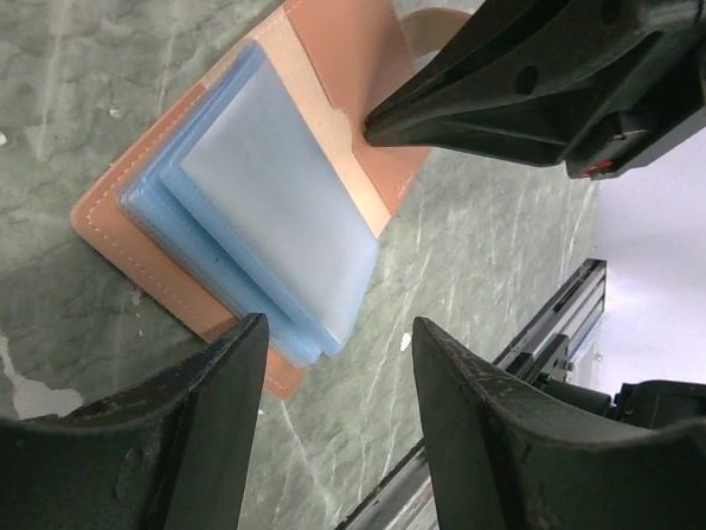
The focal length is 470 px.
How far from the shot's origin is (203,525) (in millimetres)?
86

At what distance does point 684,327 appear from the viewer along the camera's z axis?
0.603 meters

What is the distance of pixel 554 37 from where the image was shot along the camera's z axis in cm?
12.7

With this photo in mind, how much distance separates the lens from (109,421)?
0.221 ft

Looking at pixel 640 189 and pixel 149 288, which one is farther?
pixel 640 189

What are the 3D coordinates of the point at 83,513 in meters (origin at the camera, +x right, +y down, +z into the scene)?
(-0.031, 0.029, 0.052)

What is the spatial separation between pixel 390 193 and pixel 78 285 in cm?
14.2

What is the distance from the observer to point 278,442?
7.59 inches

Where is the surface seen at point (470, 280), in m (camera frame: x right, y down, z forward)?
(0.079, 0.010, 0.314)

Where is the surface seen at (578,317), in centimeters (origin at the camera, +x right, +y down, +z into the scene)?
(27.1, 6.3, 55.8)

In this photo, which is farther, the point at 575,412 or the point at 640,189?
the point at 640,189

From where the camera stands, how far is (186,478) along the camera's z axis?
7.6 cm

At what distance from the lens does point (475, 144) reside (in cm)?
19.6

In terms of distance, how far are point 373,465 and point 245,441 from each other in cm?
15.0

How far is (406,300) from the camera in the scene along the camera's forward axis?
0.841 feet

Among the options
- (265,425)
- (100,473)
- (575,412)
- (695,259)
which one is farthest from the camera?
(695,259)

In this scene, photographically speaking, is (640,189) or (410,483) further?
(640,189)

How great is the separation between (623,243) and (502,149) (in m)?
0.513

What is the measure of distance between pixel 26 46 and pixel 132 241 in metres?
0.053

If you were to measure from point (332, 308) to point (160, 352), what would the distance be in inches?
2.39

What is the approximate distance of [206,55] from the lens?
146 mm

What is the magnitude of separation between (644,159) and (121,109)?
0.172 m

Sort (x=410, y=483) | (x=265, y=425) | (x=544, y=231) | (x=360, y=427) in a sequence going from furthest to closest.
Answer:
(x=544, y=231) → (x=410, y=483) → (x=360, y=427) → (x=265, y=425)
